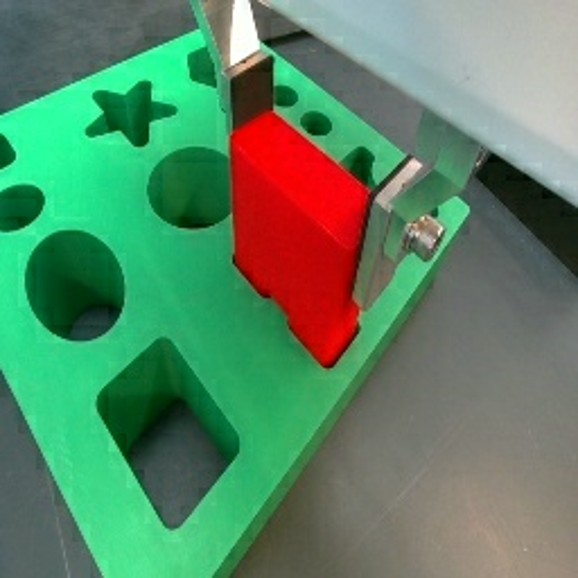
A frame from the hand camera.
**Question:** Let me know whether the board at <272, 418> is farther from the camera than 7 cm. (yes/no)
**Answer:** yes

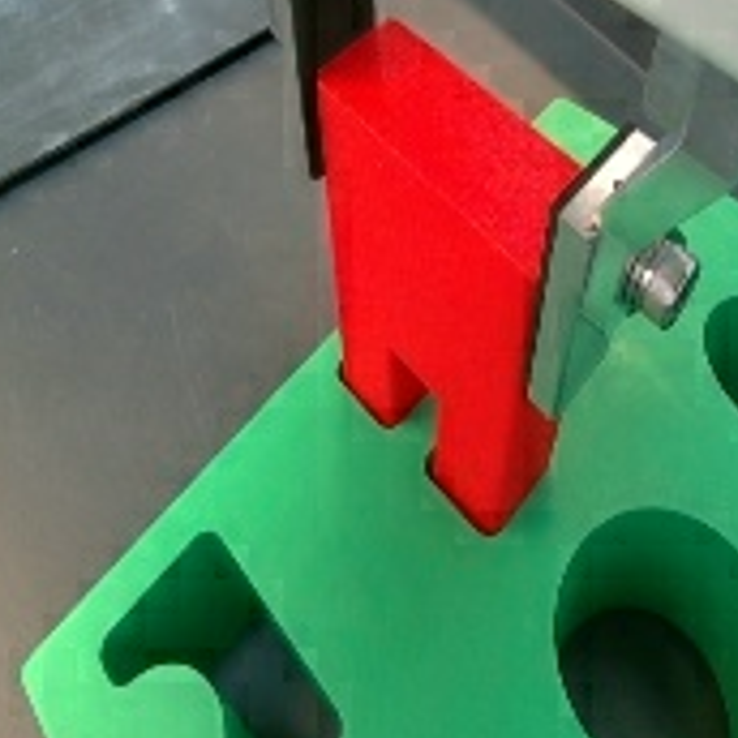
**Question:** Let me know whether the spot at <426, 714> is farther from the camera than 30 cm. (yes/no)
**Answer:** no

